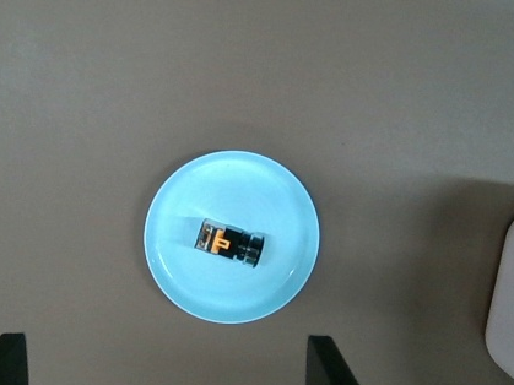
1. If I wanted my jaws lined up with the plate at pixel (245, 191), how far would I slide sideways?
right 2.5 inches
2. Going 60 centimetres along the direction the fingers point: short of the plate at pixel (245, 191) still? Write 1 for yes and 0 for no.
0
